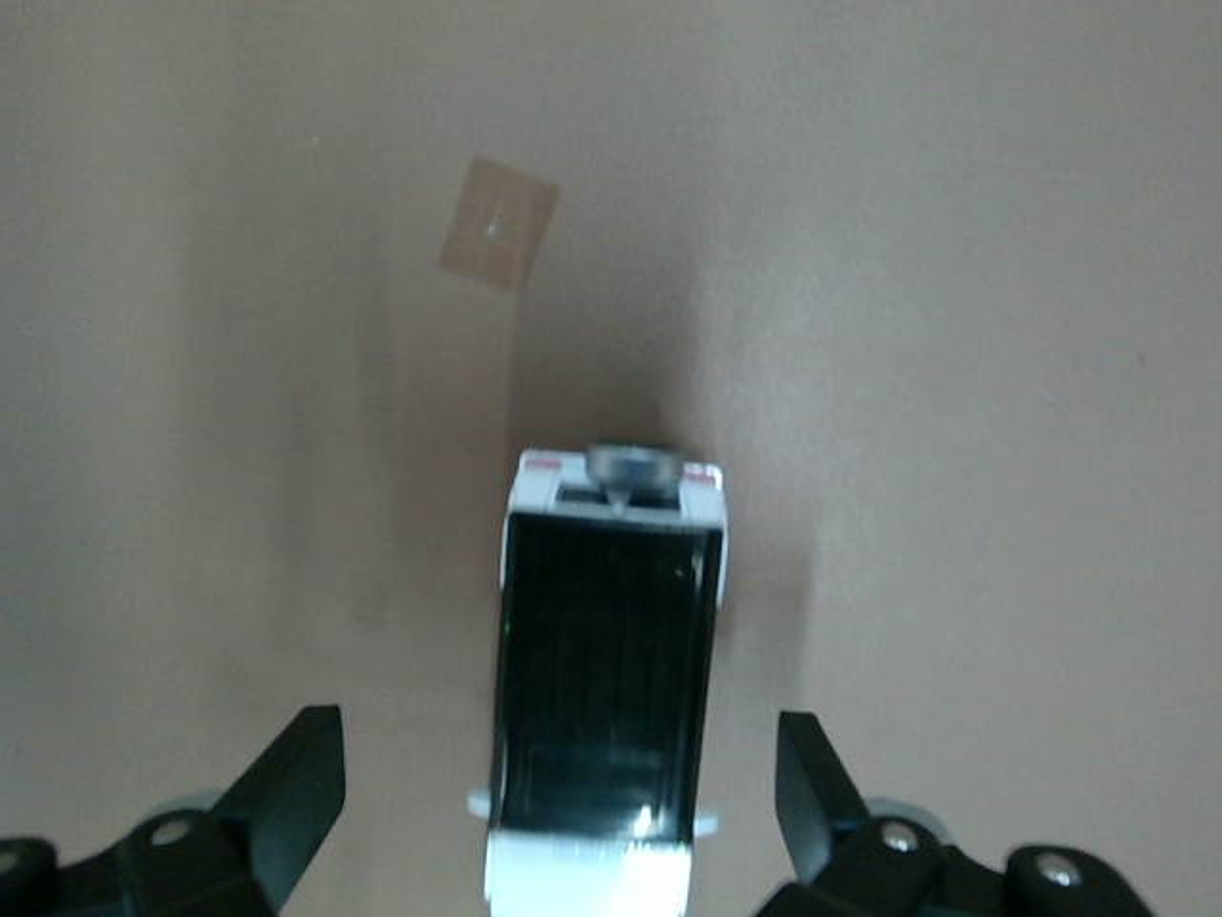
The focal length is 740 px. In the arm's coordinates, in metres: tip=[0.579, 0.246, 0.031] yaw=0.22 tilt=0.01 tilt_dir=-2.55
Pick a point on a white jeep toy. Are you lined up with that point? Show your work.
White jeep toy: at (608, 669)
Where the gripper would land: (566, 730)
Error right in the picture ≈ 0.010 m
Error up in the picture ≈ 0.023 m
Picture right, in the arm's axes = (cos(yaw), sin(yaw)) = (cos(0.22), sin(0.22)) = (0.976, 0.218)
Picture up, in the arm's axes = (-sin(yaw), cos(yaw)) = (-0.218, 0.976)
Move = error right × picture right + error up × picture up = 0.010 × (0.976, 0.218) + 0.023 × (-0.218, 0.976) = (0.005, 0.025) m
Target = tip + move = (0.579, 0.246) + (0.005, 0.025) = (0.584, 0.271) m
Distance to move = √(0.005² + 0.025²) = 0.025 m
Lined up (within 0.02 m)? 0.025 ≥ 0.02, so no
